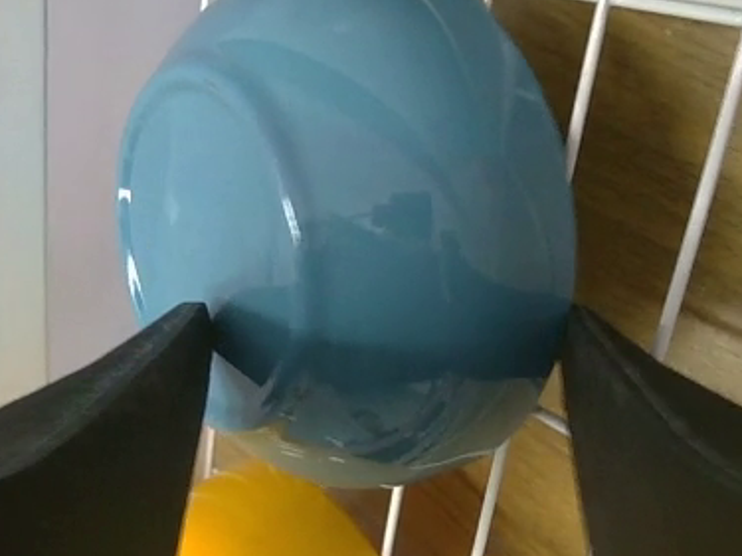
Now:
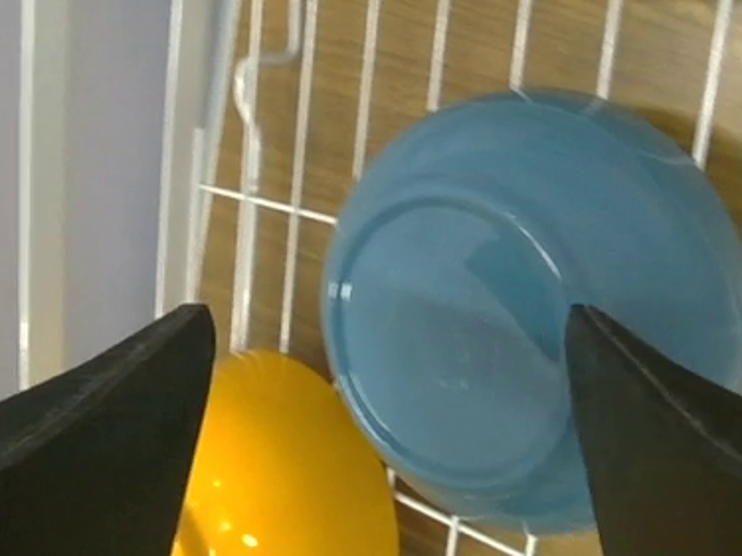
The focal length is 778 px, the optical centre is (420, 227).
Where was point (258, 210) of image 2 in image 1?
hidden
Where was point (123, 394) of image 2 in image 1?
on the gripper
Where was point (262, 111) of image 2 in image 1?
hidden
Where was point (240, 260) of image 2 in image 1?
hidden
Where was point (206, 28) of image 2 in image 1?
hidden
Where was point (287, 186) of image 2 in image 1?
hidden
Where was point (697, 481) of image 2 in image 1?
on the gripper
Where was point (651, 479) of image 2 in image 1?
on the gripper
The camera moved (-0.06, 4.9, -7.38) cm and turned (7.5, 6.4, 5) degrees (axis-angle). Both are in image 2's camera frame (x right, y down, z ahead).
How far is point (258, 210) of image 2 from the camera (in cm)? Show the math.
Match in image 1: hidden, so can't triangulate
Depth by eye ≈ 33.8 cm
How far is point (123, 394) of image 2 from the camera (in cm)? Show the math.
Match in image 1: it moves with the camera, so can't triangulate
Depth by eye ≈ 10.8 cm
